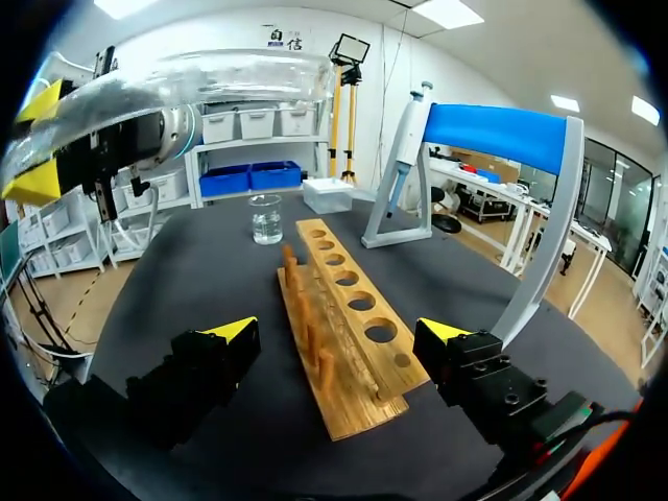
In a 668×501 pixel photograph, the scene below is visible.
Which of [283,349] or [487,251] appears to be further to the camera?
[487,251]

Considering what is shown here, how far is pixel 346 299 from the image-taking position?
161 millimetres

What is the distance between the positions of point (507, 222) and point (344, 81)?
325.7 centimetres

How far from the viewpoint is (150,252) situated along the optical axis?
356 millimetres

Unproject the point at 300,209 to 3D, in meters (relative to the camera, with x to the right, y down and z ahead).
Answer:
(-0.105, -0.094, 0.588)

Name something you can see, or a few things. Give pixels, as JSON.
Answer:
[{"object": "test tube", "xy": [210, 78]}, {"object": "small beaker", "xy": [266, 219]}, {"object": "rack", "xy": [344, 325]}]

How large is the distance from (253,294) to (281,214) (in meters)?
0.311

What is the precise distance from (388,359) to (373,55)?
293.5cm

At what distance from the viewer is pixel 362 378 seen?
167 millimetres

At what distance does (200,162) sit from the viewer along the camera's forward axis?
1.634 meters

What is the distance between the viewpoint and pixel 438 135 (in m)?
0.265

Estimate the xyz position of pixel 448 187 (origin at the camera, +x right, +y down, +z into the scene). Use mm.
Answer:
(1647, -849, 2944)

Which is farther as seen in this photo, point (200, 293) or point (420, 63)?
point (420, 63)

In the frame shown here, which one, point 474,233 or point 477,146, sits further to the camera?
point 474,233

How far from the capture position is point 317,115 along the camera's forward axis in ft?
6.310

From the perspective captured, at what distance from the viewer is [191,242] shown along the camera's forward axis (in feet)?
1.320

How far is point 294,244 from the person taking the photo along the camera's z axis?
0.413 m

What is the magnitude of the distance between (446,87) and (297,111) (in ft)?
8.172
